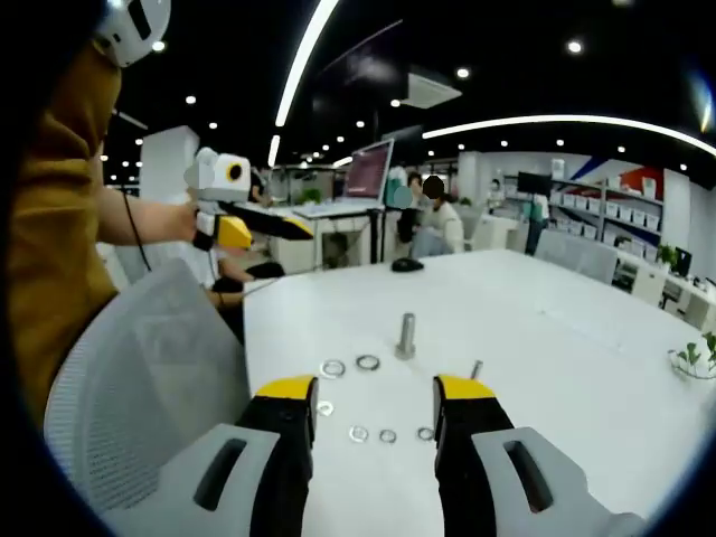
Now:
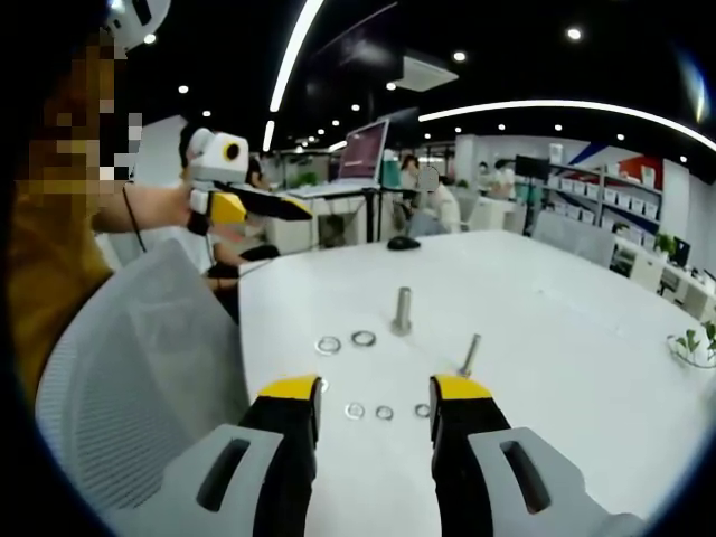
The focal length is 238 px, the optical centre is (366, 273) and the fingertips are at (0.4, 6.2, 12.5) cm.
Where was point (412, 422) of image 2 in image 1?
[414, 445]
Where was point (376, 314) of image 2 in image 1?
[380, 338]
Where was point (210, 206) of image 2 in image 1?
[217, 230]
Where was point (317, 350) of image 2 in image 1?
[322, 373]
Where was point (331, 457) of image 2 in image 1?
[334, 473]
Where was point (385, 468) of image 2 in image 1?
[388, 488]
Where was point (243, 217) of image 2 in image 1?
[249, 243]
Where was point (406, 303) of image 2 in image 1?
[410, 329]
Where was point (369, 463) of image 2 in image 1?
[372, 483]
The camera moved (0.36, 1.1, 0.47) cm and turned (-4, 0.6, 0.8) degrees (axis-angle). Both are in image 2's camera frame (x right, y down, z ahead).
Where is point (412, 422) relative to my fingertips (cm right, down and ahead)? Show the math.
In image 1: (414, 445)
Lens distortion: too large to triangulate
Depth ~ 19.2 cm
Right of the camera ~ 4.4 cm
Down from the camera ~ 14.2 cm
Offset = (right, down, depth) - fingertips = (4.4, 14.2, 19.2) - (0.4, 6.2, 12.5) = (4.0, 8.0, 6.7) cm
Between the fingers? no
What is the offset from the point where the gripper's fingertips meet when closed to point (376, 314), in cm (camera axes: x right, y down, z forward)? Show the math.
In image 1: (380, 338)
Lens distortion: small
Without the rotation = (380, 338) rotated by (4, -0.6, -0.8) degrees = (378, 320)
Shift in y = 320 - 314 = 6 px, too small to triangulate
Depth ~ 37.3 cm
Right of the camera = (x - centre x) * depth / focal length = (376 - 366) * 37.3 / 238 = 1.6 cm
Down from the camera = (y - centre y) * depth / focal length = (314 - 273) * 37.3 / 238 = 6.4 cm
Offset = (right, down, depth) - fingertips = (1.6, 6.4, 37.3) - (0.4, 6.2, 12.5) = (1.2, 0.2, 24.8) cm
Between the fingers? no
